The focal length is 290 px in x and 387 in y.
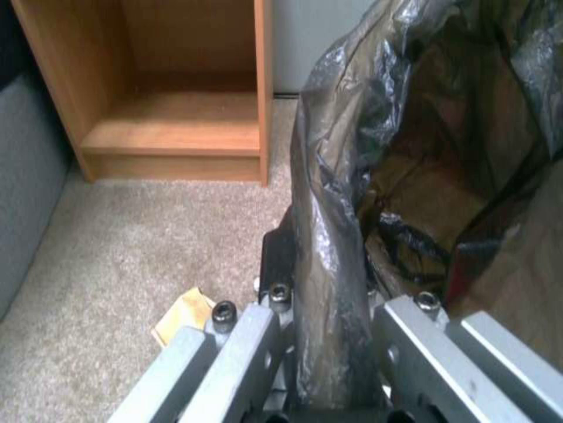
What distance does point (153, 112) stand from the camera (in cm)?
67.1

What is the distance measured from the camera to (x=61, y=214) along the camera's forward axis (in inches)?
21.95

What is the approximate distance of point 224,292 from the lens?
0.463 m

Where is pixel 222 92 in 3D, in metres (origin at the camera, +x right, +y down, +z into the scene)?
(-0.150, -0.230, 0.733)

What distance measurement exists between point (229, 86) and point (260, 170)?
0.243m

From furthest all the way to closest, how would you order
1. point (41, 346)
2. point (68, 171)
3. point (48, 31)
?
1. point (68, 171)
2. point (48, 31)
3. point (41, 346)

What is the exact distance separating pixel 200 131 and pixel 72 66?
0.261 metres

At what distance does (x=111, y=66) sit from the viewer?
0.687 m

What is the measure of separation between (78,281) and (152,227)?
0.436ft

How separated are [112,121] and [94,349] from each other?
39.8 cm

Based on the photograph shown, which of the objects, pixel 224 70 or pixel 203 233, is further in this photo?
pixel 224 70

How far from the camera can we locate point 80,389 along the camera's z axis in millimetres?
374

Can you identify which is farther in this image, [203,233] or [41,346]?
[203,233]

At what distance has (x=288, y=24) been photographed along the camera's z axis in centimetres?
75.1

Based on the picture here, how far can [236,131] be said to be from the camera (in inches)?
24.79

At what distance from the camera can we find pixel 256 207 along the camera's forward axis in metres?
0.582

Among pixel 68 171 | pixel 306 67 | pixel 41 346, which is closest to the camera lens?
pixel 41 346

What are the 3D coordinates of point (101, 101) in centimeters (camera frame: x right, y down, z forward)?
(-40.9, -19.1, 65.5)

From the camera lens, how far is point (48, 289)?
46.2cm

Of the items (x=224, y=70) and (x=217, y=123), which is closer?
(x=217, y=123)

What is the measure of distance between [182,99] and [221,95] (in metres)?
0.096

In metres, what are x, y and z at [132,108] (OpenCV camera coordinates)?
(-0.351, -0.185, 0.680)

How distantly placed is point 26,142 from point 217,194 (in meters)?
0.325
